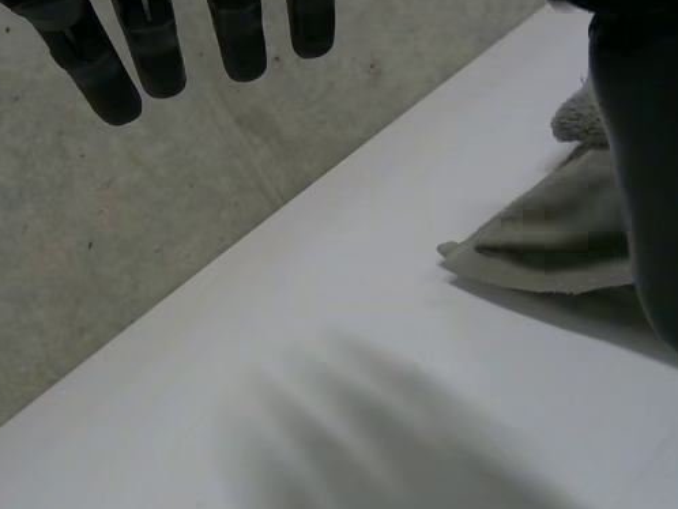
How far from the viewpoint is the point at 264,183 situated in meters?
0.67

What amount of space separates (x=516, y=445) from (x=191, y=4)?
58.1cm

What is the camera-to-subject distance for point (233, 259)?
24.05 inches

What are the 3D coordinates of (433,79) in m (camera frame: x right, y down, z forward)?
(0.134, -0.249, 0.764)

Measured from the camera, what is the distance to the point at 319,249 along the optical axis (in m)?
0.49

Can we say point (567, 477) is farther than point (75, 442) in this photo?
No

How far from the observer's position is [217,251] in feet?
2.13

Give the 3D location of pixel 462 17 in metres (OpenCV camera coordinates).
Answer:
(0.178, -0.344, 0.774)

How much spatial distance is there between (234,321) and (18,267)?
27.1 cm

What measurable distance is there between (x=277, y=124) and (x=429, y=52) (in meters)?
0.26

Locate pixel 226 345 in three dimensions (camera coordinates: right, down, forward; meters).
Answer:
(-0.089, 0.072, 0.421)

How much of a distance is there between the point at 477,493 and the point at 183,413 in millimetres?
231

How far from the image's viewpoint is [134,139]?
0.59 meters

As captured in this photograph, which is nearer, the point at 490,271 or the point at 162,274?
the point at 490,271

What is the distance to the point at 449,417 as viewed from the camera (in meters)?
0.24

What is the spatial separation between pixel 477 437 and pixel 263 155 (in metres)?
0.51

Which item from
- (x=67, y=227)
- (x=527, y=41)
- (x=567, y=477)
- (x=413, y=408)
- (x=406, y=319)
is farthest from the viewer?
(x=527, y=41)

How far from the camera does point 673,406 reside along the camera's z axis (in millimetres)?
189

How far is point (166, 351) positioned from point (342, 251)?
18.5 centimetres

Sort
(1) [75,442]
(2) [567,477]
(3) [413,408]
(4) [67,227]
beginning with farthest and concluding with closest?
(4) [67,227]
(1) [75,442]
(3) [413,408]
(2) [567,477]

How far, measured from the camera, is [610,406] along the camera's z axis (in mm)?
201

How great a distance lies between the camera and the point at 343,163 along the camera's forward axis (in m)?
0.69

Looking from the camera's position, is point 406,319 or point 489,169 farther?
point 489,169
